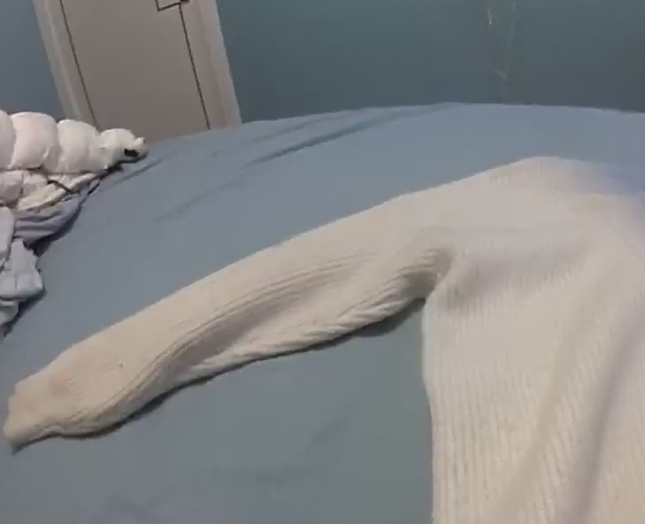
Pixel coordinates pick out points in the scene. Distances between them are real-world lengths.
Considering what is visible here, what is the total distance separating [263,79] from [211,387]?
70.29 inches

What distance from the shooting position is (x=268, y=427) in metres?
0.392

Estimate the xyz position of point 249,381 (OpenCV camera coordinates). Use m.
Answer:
(-0.061, 0.096, 0.440)

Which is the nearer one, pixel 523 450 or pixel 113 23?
pixel 523 450

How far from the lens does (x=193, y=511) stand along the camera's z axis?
1.152ft

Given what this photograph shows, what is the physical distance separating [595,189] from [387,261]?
0.733 ft

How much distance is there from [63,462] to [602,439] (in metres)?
0.453

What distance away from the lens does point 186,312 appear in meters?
0.483

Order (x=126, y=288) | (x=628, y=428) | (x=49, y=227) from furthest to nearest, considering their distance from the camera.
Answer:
(x=49, y=227), (x=126, y=288), (x=628, y=428)

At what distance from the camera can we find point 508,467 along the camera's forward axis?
0.269 meters

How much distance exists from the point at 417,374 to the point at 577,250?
17.2 cm

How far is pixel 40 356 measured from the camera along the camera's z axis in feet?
2.006

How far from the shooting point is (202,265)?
2.087 ft

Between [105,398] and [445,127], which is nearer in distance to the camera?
[105,398]

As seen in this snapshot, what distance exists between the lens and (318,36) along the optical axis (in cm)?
186.5

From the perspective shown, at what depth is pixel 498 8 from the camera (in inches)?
62.79

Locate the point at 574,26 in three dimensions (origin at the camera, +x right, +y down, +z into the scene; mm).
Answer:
(749, -818, 1533)

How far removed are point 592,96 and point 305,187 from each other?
1.377m

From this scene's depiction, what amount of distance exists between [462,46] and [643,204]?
4.754ft

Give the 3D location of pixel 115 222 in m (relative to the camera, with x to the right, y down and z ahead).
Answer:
(-0.346, -0.079, 0.864)

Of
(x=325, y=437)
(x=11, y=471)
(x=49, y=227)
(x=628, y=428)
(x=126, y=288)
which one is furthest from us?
(x=49, y=227)

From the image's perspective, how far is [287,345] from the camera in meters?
0.453

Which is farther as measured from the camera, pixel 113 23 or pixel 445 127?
pixel 113 23
